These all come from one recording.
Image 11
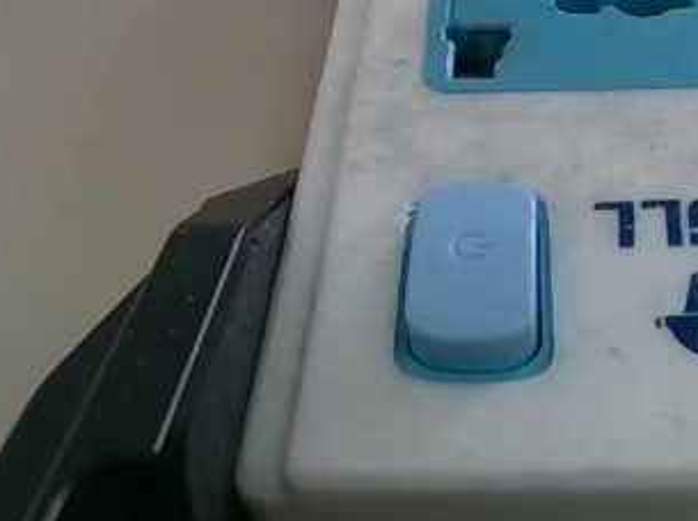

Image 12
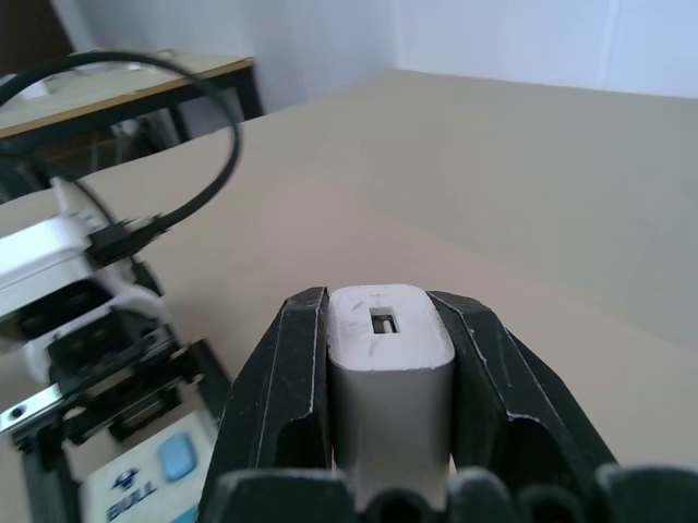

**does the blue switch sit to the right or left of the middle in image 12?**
left

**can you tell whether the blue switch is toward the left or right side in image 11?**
right

